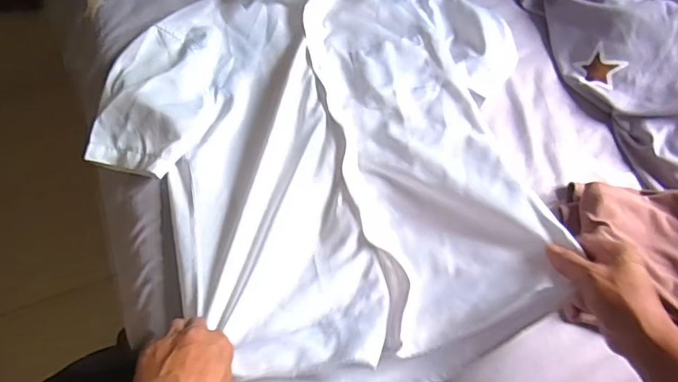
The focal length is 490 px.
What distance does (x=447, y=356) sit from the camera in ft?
1.702

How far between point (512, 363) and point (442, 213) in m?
0.187

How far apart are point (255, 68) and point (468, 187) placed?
0.367 m

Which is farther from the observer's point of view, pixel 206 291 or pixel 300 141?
pixel 300 141

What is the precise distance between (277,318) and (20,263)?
85.5 centimetres

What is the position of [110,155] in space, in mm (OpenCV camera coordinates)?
(-319, -50, 681)

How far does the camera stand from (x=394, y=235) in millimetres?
617

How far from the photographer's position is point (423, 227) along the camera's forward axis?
602 mm

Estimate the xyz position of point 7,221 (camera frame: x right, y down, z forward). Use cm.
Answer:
(-75.7, 6.8, 112.3)

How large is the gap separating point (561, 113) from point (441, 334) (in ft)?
1.331

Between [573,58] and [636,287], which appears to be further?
[573,58]

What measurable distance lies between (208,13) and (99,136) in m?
0.252

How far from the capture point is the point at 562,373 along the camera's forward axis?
0.572 meters

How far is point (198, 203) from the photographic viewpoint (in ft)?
2.044

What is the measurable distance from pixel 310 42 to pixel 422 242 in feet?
1.140

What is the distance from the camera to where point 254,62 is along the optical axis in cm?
74.0

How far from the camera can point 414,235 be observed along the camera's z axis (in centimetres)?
60.5

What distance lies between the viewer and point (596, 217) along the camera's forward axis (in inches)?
23.93

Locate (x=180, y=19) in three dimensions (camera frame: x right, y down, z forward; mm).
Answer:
(-247, -268, 753)

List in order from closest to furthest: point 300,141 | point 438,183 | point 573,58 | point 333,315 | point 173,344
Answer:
point 173,344, point 333,315, point 438,183, point 300,141, point 573,58

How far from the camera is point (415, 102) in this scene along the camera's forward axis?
681 mm

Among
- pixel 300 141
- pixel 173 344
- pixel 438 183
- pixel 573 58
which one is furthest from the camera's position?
pixel 573 58
